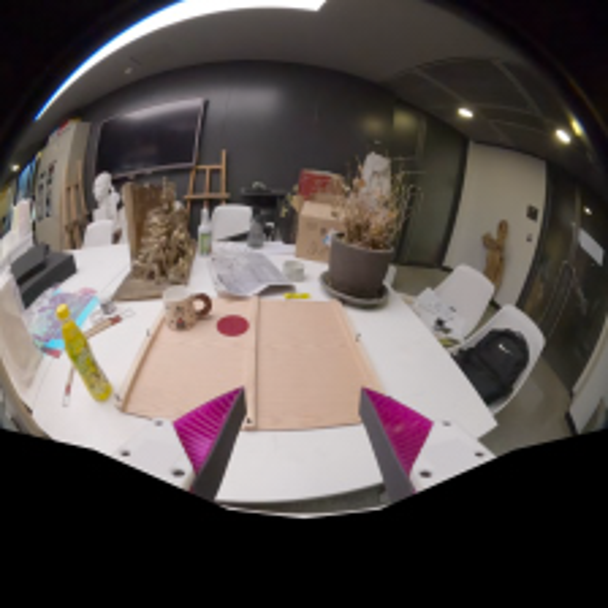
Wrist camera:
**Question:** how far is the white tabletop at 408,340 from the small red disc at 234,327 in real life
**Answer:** Approx. 0.519 metres.

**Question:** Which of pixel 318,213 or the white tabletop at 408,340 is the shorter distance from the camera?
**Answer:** The white tabletop at 408,340.

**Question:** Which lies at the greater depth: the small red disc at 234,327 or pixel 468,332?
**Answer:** Pixel 468,332.

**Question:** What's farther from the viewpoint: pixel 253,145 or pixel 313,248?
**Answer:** Pixel 253,145.

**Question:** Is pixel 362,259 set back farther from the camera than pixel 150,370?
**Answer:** Yes.

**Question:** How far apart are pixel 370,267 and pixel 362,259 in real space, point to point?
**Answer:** Approx. 0.041 metres.

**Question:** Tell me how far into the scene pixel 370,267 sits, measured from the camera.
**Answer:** Approx. 0.759 metres.

